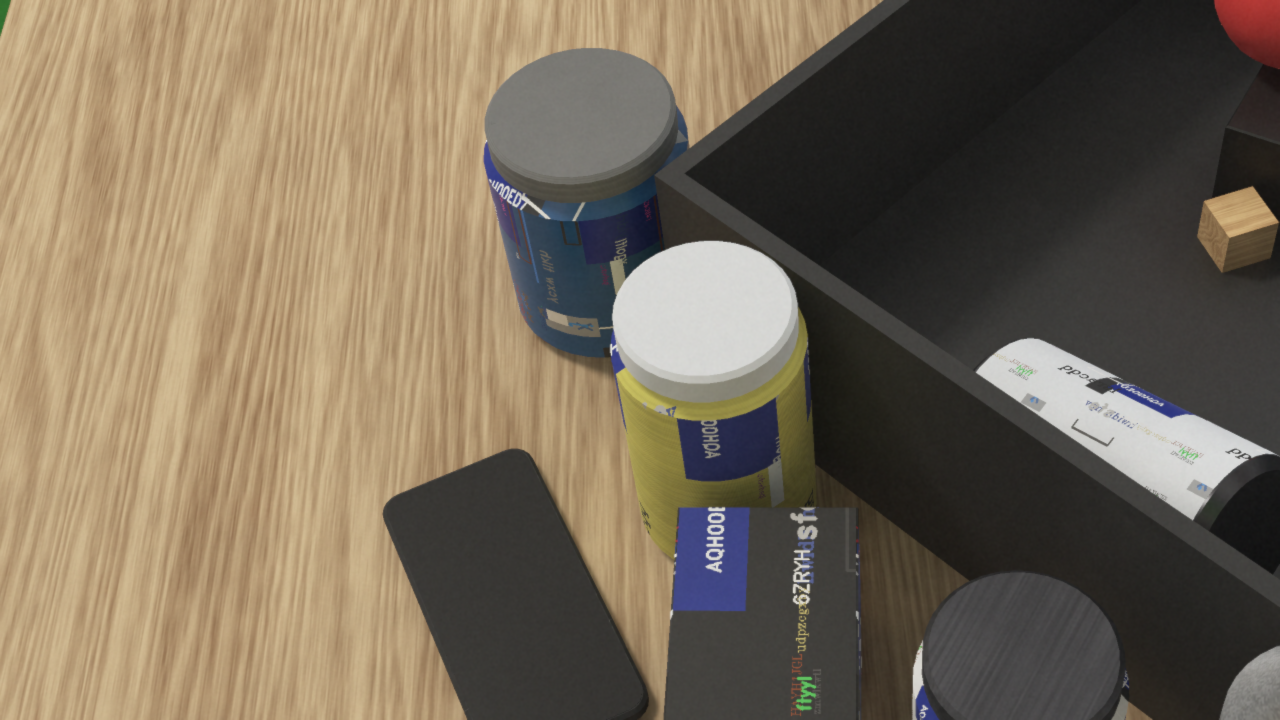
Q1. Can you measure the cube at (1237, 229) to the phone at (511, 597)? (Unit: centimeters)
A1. 35.0cm.

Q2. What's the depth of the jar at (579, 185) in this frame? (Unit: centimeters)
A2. 74.7cm.

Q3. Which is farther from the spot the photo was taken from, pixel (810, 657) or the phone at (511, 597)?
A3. The phone at (511, 597).

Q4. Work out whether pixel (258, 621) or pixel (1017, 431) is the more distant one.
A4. Pixel (258, 621).

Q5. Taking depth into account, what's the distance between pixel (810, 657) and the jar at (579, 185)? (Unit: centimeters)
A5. 21.7cm.

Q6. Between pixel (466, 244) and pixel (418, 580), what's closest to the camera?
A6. Pixel (418, 580).

